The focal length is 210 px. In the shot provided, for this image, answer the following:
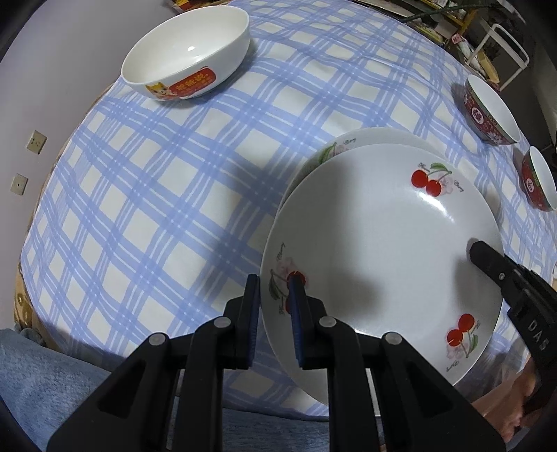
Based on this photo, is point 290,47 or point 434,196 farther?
point 290,47

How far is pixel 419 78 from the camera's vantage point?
0.174m

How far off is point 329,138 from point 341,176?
0.051 meters

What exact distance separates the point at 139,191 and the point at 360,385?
0.207 meters

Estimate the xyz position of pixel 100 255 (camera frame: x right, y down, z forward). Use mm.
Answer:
(-171, 28, 156)

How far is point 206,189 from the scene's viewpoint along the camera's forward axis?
0.167 meters

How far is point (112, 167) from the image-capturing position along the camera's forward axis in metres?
0.170

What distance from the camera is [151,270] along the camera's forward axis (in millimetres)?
156

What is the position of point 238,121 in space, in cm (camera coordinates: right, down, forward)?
(-3.3, -9.3, 17.4)

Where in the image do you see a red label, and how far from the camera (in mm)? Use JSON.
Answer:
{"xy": [194, 82], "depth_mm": 140}

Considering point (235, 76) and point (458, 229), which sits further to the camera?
point (235, 76)

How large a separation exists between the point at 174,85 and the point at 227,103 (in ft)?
0.187

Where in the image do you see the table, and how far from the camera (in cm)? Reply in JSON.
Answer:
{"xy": [156, 195], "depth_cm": 16.6}

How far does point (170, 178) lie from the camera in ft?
0.555

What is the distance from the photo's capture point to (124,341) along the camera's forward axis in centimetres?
14.5

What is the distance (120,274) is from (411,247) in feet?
0.814

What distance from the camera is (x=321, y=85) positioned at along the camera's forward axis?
0.577 ft

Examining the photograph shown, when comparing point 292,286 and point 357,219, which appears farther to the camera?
point 357,219

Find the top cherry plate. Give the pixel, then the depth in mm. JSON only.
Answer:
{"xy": [379, 250], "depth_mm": 145}

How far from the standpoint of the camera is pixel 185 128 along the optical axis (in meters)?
0.177
